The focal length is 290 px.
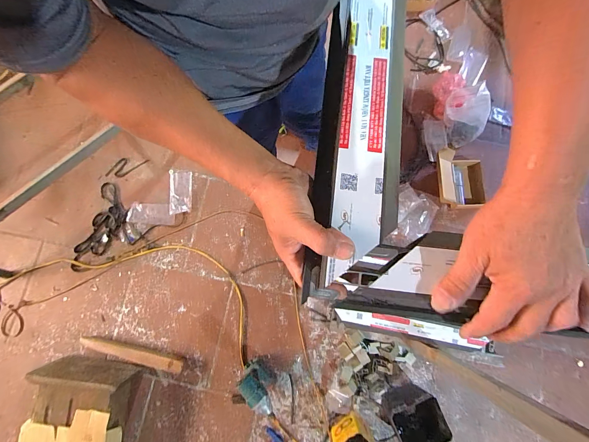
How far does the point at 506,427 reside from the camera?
1.077 metres

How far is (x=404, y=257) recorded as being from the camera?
0.288 m

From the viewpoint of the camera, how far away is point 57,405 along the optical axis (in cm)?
93.9

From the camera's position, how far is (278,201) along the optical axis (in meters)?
0.292

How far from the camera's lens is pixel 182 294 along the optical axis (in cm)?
114.8

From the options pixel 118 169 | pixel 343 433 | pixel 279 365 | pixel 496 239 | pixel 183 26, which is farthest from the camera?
pixel 118 169

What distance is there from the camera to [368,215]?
11.72 inches

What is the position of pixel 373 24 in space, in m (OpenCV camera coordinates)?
(0.096, -0.240, 0.354)

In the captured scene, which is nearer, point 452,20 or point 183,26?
point 183,26

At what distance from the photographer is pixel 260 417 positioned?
106.1 cm

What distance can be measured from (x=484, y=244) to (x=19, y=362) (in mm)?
1517

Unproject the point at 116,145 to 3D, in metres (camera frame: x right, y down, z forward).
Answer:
(-0.779, -0.332, 1.272)

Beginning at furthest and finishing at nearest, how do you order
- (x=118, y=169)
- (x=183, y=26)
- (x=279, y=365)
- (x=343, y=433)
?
(x=118, y=169) → (x=279, y=365) → (x=343, y=433) → (x=183, y=26)

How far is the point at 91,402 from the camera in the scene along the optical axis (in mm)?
933

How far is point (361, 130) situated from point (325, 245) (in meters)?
0.137

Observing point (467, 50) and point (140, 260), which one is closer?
point (140, 260)

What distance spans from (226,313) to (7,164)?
1.119 m

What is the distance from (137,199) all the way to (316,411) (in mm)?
1085

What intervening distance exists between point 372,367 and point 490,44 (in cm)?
151.0

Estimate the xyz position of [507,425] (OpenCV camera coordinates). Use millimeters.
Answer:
(789, 759, 1078)

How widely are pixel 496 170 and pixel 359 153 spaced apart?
4.194 feet

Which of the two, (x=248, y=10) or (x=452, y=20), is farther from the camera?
(x=452, y=20)

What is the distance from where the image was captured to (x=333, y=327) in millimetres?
1108
